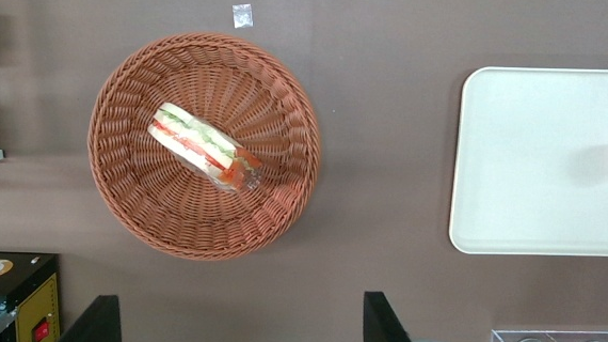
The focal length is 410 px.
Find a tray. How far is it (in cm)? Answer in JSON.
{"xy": [530, 172], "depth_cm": 57.8}
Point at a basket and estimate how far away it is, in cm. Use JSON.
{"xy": [232, 84], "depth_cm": 55.3}
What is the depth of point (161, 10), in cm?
55.3
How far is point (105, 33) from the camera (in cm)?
55.9
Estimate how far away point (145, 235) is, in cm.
54.3
